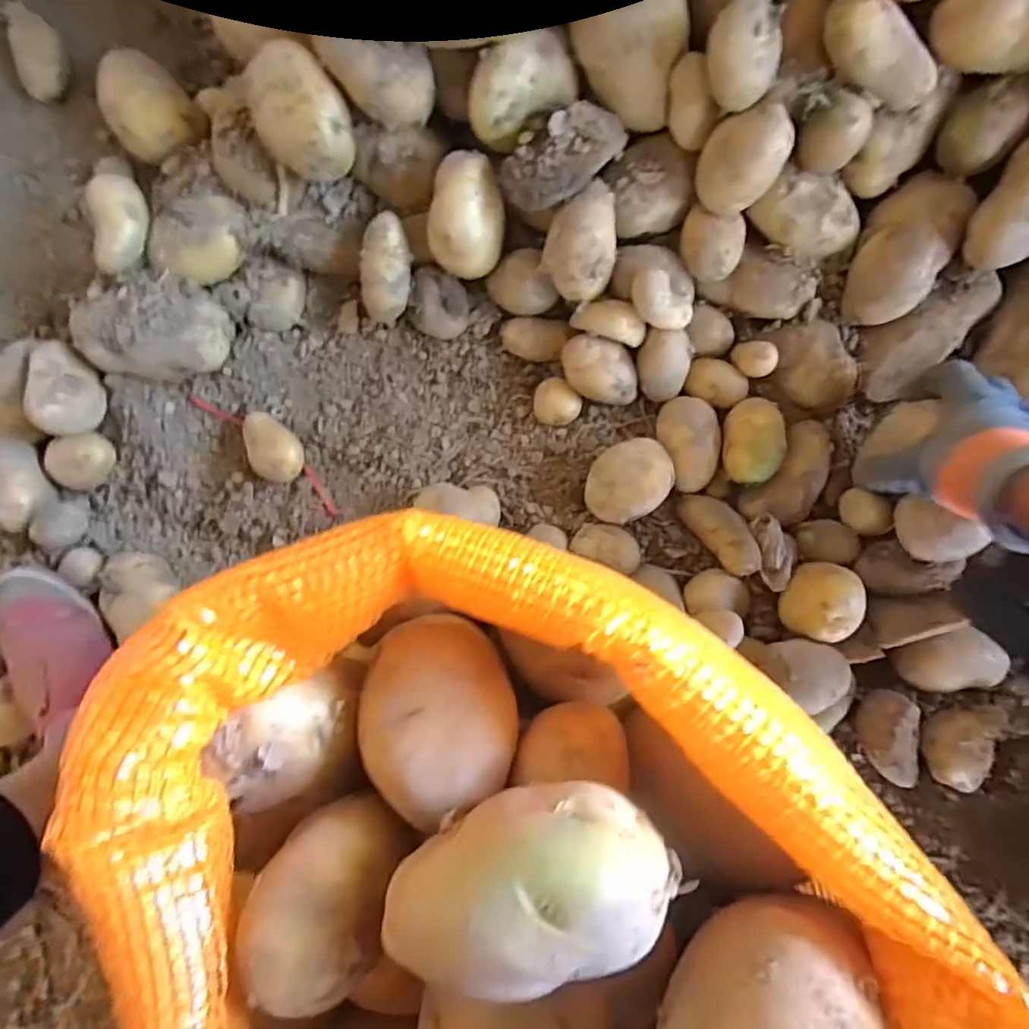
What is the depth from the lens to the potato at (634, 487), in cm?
47.2
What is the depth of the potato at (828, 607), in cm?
43.7
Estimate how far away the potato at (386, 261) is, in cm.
50.9
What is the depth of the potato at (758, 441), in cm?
47.8
